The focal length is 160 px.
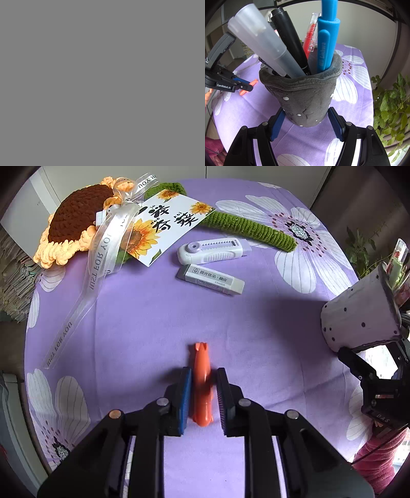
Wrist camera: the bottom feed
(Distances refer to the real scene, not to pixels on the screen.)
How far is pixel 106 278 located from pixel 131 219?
2.88 inches

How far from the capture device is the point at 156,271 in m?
0.15

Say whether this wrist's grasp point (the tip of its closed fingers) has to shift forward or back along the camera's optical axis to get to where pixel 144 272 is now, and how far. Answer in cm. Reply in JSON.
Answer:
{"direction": "forward", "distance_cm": 1.9}

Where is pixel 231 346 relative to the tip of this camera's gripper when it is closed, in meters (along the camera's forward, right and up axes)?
(0.002, 0.022, 0.023)

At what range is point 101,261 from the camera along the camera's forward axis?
11.8 centimetres

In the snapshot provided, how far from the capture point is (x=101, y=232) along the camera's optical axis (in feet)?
0.33

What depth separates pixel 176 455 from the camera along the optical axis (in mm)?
106

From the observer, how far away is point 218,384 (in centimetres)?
10.8

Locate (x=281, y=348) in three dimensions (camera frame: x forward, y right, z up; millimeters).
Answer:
(134, 71, -15)

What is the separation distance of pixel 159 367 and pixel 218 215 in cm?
17.7

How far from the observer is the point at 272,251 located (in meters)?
0.16

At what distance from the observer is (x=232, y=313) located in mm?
141

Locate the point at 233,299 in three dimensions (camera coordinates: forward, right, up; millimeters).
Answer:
(145, 26, 32)

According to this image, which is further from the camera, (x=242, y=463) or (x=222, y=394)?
(x=242, y=463)

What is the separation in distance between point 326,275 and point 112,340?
0.901 feet

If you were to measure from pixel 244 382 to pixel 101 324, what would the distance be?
0.15 meters

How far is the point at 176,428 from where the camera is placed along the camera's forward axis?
2.46 inches

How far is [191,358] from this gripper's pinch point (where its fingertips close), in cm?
1.8

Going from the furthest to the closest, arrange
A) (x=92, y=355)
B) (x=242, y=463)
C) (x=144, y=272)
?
1. (x=144, y=272)
2. (x=92, y=355)
3. (x=242, y=463)

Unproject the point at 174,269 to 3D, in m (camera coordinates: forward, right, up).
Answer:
(0.151, -0.032, 0.065)

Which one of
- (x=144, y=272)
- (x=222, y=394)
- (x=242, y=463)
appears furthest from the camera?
(x=144, y=272)

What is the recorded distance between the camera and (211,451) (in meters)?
0.11

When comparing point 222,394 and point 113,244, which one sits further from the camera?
point 113,244

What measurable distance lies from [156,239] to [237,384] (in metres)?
0.16

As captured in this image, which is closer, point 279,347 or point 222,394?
point 222,394

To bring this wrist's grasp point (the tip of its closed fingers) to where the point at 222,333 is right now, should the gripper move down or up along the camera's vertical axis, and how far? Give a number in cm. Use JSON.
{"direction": "up", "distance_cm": 3.4}

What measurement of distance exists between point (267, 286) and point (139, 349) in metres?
0.14
